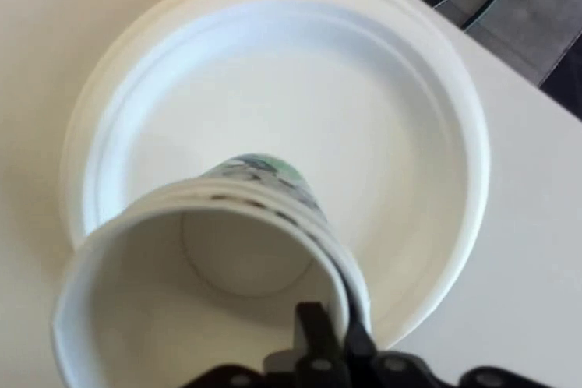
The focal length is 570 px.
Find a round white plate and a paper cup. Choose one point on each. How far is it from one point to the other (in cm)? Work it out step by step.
Round white plate: at (320, 80), depth ≈ 29.5 cm
Paper cup: at (192, 273), depth ≈ 24.3 cm
Difference in the image plane ≈ 11.9 cm
Depth difference = 29.5 − 24.3 = 5.2 cm
Total distance = √(difference in the image plane² + depth difference²) = √(11.9² + 5.2²) = 13.0 cm
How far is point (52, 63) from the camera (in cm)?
28.7
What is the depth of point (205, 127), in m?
0.302
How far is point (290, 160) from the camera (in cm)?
31.0
